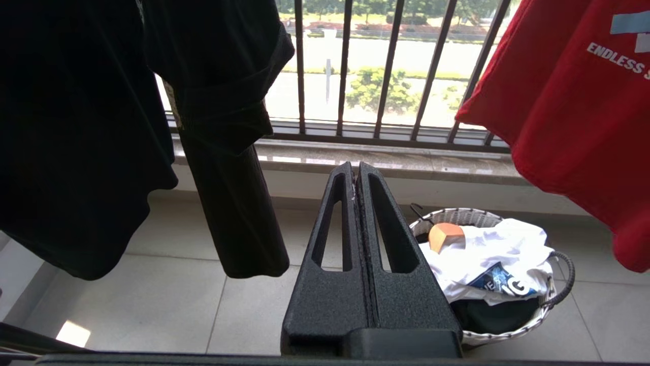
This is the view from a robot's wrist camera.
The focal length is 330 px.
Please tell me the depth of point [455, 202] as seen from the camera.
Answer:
130.1 centimetres
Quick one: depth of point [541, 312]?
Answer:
76.3 centimetres
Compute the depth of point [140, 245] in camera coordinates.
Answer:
113.7 centimetres
